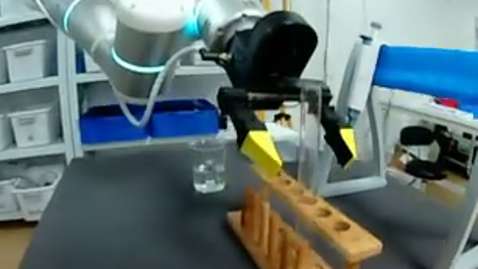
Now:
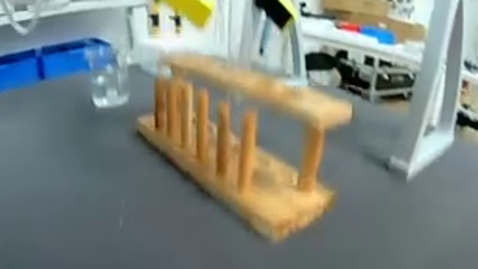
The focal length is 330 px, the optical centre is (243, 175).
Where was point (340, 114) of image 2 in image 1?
[370, 249]
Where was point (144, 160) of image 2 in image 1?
[227, 253]
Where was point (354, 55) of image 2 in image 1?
[452, 129]
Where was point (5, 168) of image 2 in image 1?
[113, 238]
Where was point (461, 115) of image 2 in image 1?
out of view
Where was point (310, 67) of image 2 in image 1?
[409, 144]
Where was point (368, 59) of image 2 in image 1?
[465, 134]
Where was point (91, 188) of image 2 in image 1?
out of view
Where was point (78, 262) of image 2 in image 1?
out of view
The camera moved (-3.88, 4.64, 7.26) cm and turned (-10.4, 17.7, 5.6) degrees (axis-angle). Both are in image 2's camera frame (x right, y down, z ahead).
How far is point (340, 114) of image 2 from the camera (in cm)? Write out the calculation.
Match in image 1: (370, 249)
Lens distortion: too large to triangulate
Depth ~ 20.9 cm
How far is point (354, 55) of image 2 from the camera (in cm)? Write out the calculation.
Match in image 1: (452, 129)
Lens distortion: too large to triangulate
Depth ~ 326.3 cm
